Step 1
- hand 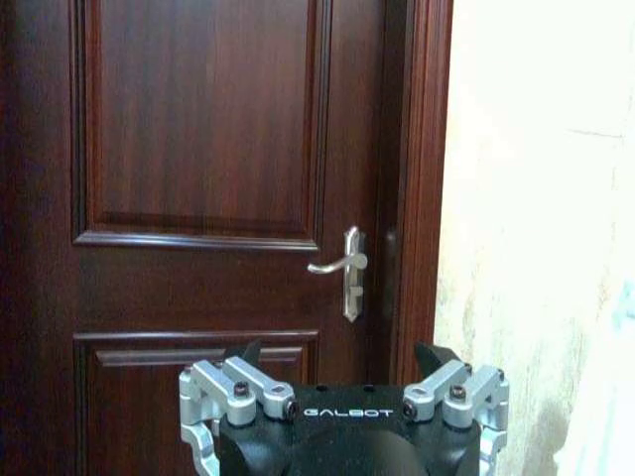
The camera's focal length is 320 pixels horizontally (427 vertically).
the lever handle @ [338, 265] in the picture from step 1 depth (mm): 589
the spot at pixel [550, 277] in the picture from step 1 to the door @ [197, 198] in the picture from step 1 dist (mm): 681
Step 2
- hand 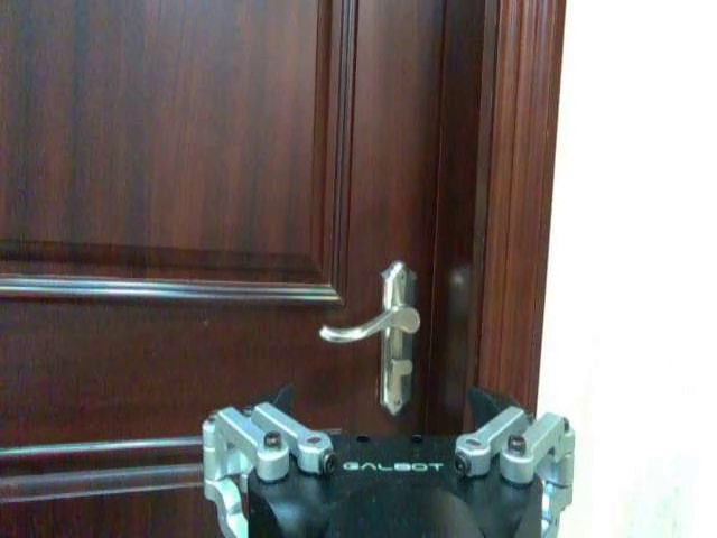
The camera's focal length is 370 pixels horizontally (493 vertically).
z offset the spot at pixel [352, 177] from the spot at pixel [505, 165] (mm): 71
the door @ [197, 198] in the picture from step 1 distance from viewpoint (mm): 576
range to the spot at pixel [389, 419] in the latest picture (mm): 456
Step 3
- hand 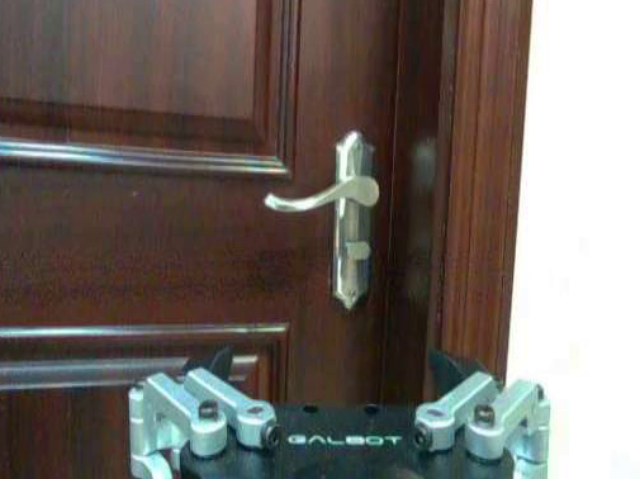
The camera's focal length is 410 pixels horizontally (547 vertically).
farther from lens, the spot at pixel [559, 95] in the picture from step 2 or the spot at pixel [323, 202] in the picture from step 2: spot at pixel [323, 202] in the picture from step 2
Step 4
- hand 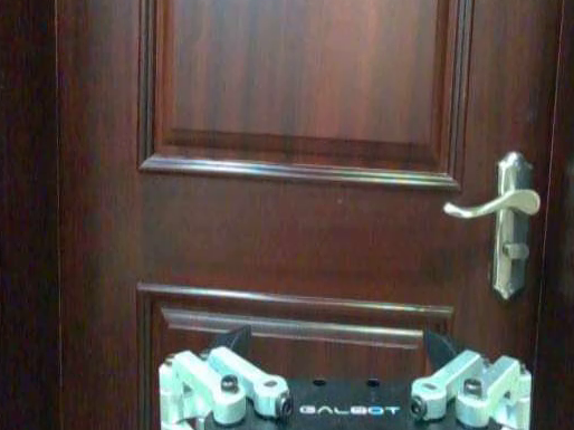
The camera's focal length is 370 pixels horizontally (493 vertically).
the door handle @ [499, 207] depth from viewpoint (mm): 405
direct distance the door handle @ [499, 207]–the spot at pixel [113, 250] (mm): 501
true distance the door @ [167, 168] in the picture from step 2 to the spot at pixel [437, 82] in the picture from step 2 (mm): 317
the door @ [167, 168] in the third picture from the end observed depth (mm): 386
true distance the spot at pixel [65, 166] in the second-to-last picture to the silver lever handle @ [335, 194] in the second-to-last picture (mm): 256
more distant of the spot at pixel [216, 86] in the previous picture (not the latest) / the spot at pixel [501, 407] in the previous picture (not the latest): spot at pixel [216, 86] in the previous picture (not the latest)
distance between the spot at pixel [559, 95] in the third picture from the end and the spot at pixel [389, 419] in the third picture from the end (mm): 328
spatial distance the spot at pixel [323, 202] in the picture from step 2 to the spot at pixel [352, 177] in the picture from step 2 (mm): 41
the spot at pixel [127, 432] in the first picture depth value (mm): 574
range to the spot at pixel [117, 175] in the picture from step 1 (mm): 546
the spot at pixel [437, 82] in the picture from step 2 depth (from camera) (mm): 442
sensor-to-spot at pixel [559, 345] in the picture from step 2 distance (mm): 400
